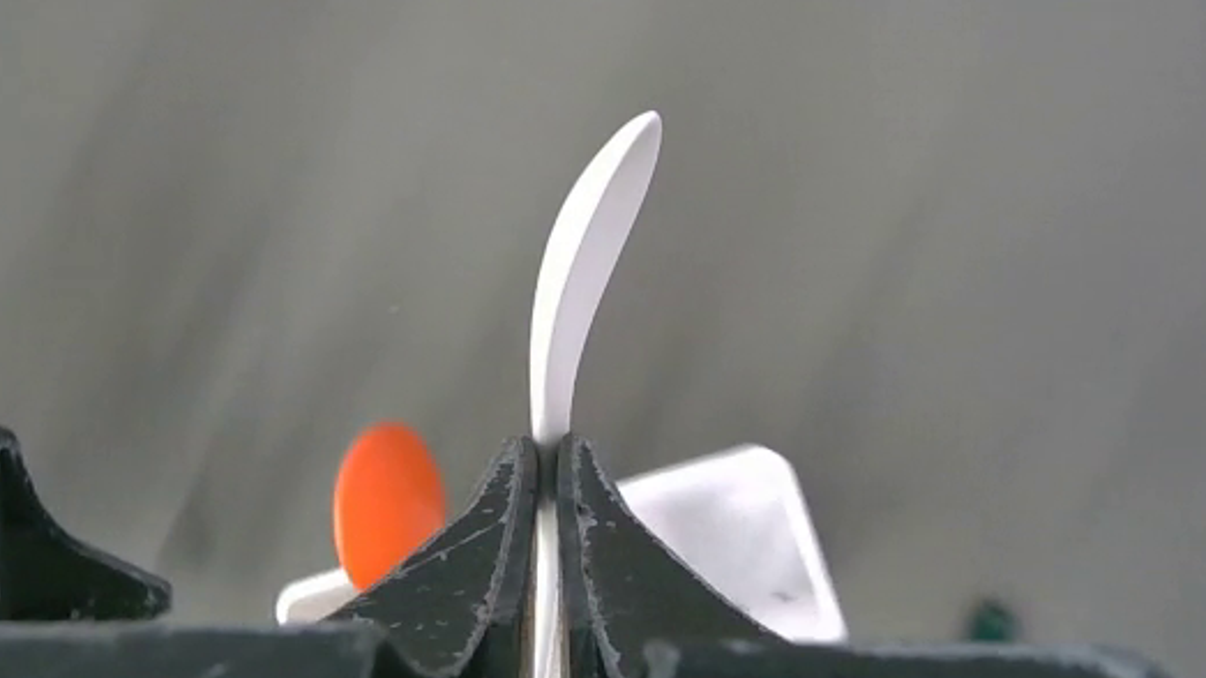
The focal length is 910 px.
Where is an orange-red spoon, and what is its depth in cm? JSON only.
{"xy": [386, 492], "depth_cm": 20.4}
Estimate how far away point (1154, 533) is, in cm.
28.6
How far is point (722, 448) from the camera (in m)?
0.33
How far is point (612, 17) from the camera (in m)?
0.37
